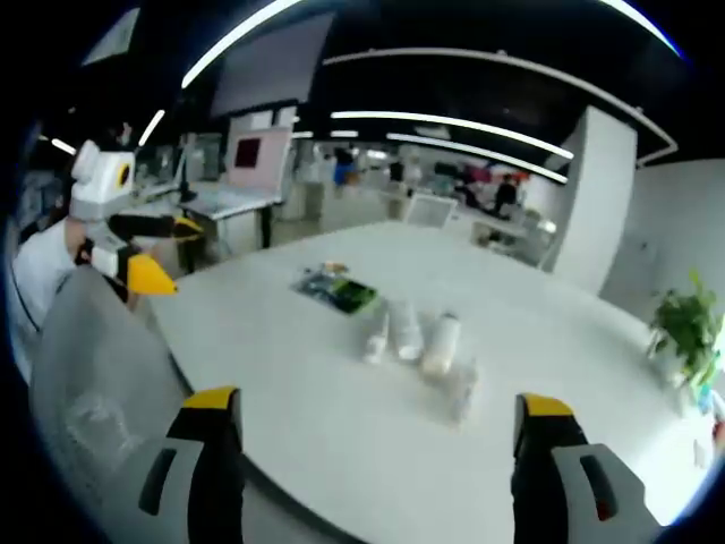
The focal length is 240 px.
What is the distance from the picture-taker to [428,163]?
3.908 m

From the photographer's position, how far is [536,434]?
6.0 cm

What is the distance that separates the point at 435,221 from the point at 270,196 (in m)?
1.605

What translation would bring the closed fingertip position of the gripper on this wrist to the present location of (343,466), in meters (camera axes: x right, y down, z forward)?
(-0.045, 0.131, 0.064)

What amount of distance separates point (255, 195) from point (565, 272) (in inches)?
119.31

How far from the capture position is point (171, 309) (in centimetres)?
33.5

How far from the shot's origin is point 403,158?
3910mm

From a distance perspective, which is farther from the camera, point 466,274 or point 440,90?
point 440,90

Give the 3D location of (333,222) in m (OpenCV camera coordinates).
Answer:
(-0.587, -0.817, 3.150)

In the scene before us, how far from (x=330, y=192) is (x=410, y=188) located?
1.065 metres

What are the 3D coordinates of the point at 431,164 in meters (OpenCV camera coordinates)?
(0.975, -2.138, 3.908)

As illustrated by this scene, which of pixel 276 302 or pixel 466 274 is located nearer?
pixel 276 302

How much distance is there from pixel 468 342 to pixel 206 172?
4215mm

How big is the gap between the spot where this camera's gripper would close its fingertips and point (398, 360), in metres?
0.232

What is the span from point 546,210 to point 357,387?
4.706m

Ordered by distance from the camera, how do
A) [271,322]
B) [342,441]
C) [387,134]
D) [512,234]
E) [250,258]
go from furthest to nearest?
[387,134] → [512,234] → [250,258] → [271,322] → [342,441]

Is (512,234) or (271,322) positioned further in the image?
(512,234)

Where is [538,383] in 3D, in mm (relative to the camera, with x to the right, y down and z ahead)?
(283, 176, 325)

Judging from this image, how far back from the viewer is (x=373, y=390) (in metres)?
0.294

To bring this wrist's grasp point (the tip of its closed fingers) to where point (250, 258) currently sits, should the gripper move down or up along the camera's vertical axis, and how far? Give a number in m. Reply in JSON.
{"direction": "up", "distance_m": 0.121}

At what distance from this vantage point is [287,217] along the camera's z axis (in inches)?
144.23

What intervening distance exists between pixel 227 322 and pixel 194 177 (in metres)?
4.017

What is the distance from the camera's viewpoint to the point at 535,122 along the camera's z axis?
292.2cm

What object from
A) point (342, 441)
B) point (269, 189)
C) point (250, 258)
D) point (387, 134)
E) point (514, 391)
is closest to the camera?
point (342, 441)

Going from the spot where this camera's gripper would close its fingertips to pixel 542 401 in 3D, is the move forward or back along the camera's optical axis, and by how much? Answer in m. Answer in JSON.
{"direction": "back", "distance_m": 0.049}

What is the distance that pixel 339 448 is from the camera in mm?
210

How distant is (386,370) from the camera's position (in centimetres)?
33.1
